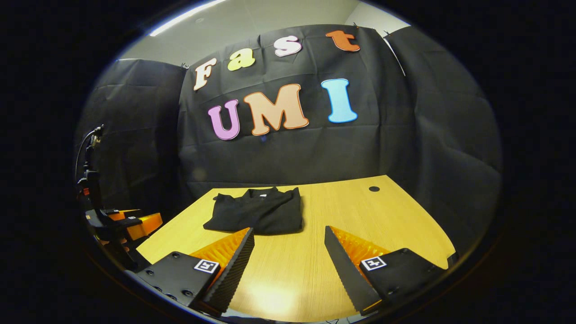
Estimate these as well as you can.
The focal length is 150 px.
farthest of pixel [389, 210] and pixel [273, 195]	pixel [273, 195]
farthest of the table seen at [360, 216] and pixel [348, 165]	pixel [348, 165]
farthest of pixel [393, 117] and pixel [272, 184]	pixel [272, 184]
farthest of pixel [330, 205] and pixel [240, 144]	pixel [240, 144]
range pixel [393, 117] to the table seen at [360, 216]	0.651 m
